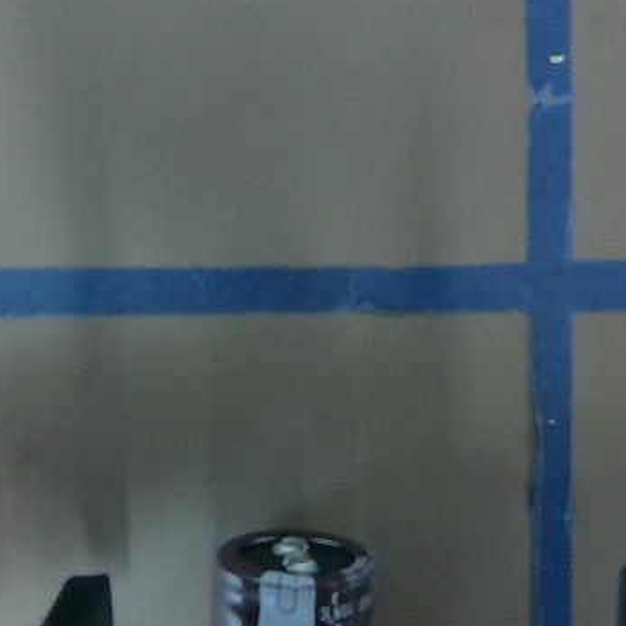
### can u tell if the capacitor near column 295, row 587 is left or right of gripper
Left.

